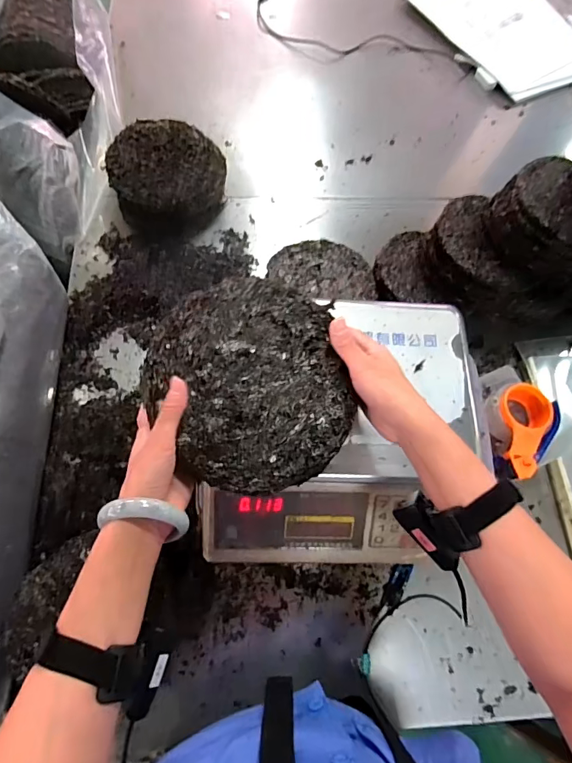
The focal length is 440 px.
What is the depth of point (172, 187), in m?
0.848
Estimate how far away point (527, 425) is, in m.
0.676
